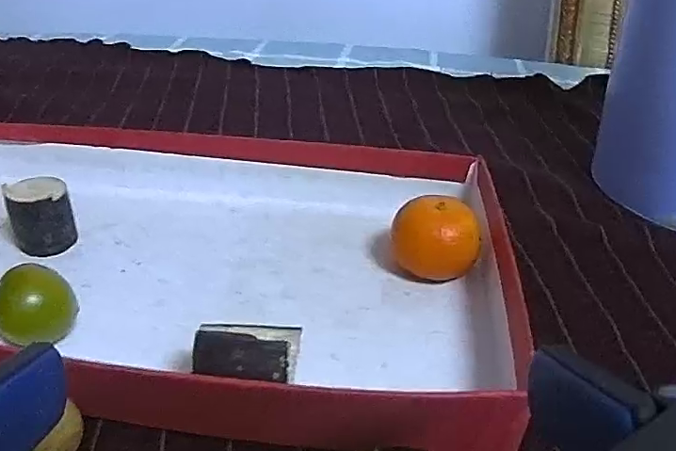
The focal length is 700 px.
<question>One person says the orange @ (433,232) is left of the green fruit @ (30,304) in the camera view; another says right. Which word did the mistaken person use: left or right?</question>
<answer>Left.</answer>
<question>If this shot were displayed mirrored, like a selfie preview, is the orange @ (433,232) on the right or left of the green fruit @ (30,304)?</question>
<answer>Left.</answer>
